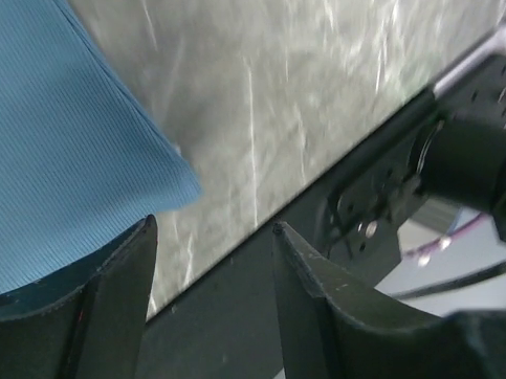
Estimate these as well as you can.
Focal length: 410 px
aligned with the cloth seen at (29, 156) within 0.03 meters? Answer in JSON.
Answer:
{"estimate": false}
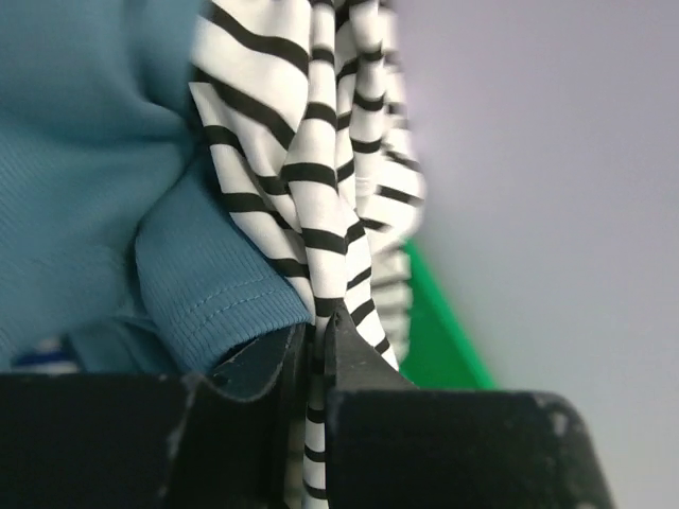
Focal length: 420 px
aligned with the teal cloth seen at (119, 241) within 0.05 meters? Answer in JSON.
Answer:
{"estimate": false}
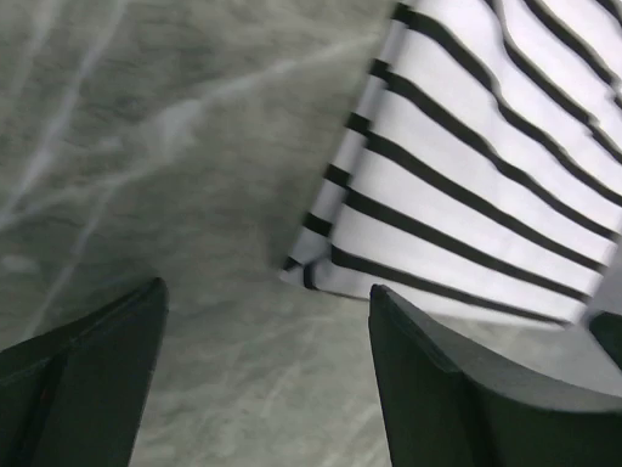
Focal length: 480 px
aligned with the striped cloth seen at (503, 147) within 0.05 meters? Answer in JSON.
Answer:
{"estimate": false}
